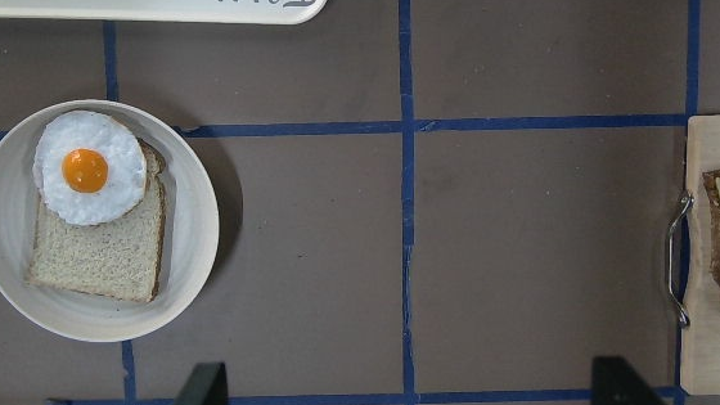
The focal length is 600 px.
Splitting the image down the middle, would the right piece hold less or more of the dark brown crust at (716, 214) than the left piece?
More
Would a rule saying the gripper must be to the right of the dark brown crust, in the camera's view, be satisfied?
No
